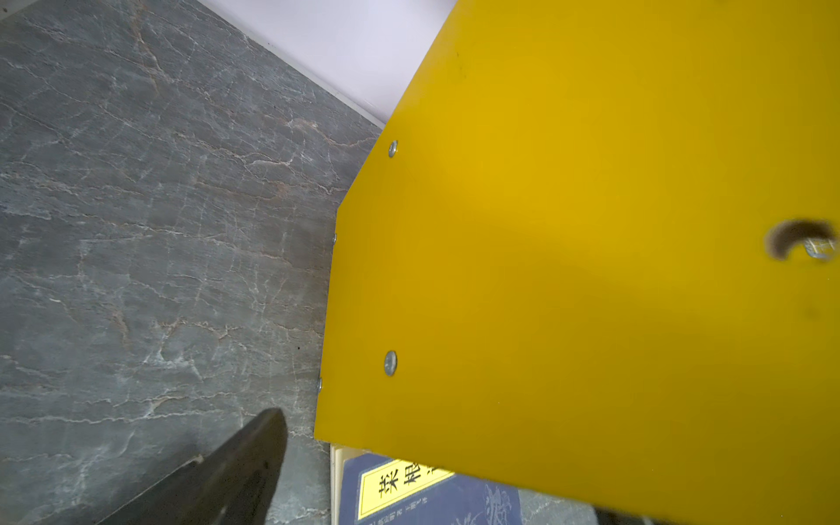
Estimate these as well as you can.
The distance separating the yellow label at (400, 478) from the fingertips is 6.8 inches.
